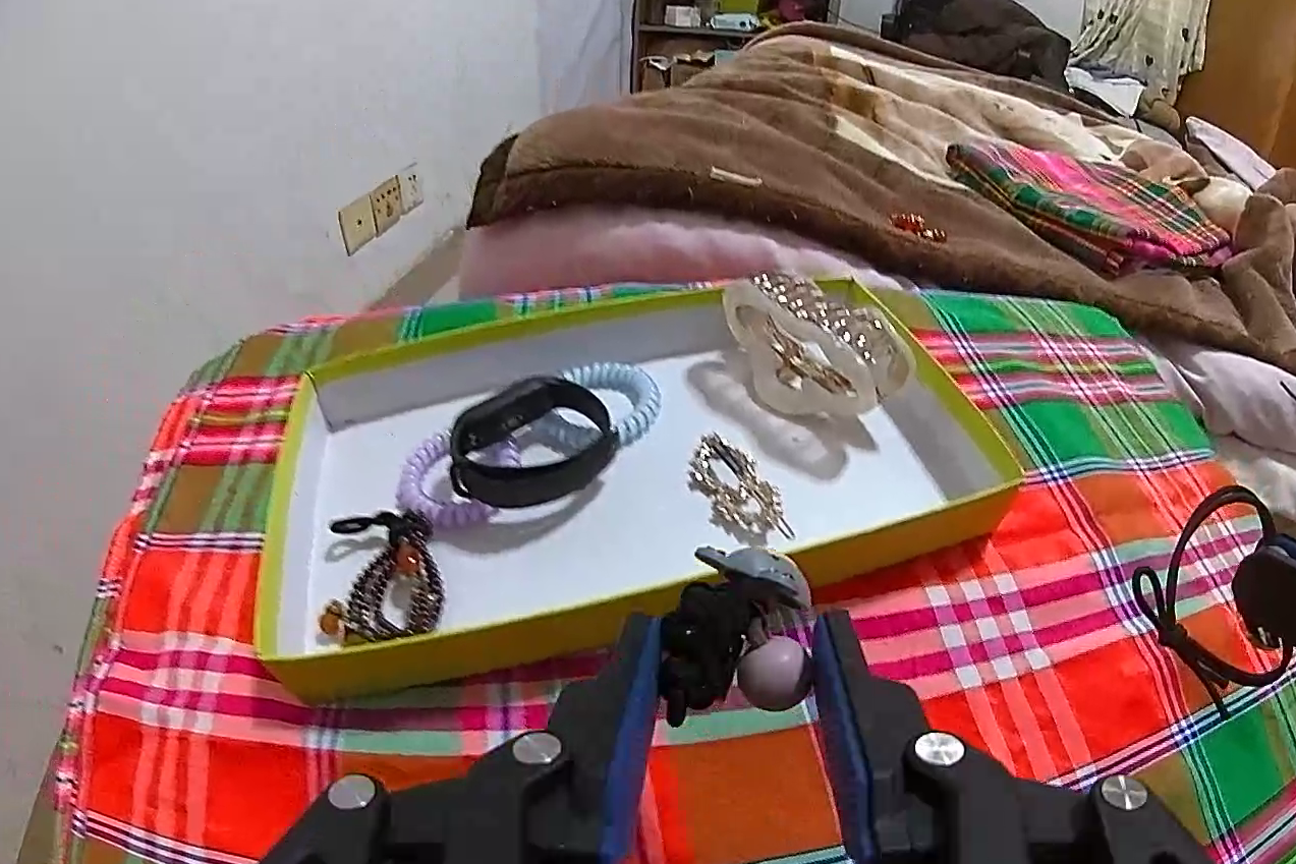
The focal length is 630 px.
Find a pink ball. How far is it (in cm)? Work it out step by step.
Position in the image: (774, 675)
Endpoints: (744, 694), (808, 656)
Size in pixels = √((808 - 744)² + (694 - 656)²) = 74 px
Real size ≈ 1.4 cm
Distance from the camera = focal length × real size / size in pixels = 630 × 1.4 / 74 = 11.9 cm
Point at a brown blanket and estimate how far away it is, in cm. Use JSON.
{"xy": [825, 132], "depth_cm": 58.3}
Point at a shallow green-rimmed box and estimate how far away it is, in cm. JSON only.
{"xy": [887, 486], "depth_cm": 25.6}
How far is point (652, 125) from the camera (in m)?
0.478
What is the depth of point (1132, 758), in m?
0.176
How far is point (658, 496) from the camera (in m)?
0.243
